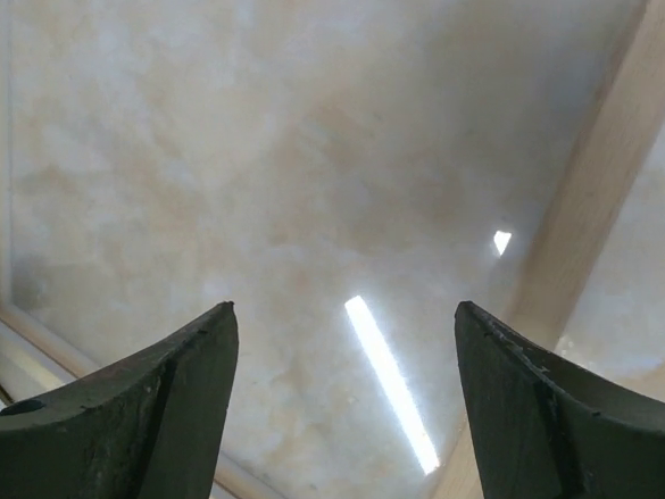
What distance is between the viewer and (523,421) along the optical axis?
0.294 ft

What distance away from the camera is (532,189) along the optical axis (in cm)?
15.7

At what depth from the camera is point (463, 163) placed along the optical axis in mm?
167

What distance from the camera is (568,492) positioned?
0.232 feet

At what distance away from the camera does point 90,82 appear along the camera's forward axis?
10.05 inches

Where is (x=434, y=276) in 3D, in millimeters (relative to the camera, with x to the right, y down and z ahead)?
(38, 10, 182)

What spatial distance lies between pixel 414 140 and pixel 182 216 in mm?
125

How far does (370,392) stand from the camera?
0.210m

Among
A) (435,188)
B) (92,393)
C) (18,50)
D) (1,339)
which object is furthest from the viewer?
(1,339)

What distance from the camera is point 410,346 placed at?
19.4 centimetres

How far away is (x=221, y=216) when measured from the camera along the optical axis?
230mm

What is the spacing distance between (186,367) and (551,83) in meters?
0.131

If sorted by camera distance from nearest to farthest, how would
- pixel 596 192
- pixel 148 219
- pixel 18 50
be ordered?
pixel 596 192
pixel 148 219
pixel 18 50

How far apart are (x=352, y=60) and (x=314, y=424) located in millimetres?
160

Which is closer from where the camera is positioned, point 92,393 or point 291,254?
point 92,393

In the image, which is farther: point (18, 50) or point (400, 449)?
point (18, 50)

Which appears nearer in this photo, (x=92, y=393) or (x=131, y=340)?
(x=92, y=393)

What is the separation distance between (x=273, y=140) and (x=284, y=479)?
167mm

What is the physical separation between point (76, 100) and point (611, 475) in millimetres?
286

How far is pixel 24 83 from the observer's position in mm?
283

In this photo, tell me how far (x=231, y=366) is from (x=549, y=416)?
0.300 feet

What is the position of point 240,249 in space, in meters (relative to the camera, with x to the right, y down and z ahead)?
(-0.042, 0.000, 0.229)

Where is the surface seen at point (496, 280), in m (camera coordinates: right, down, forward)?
(0.058, 0.011, 0.170)
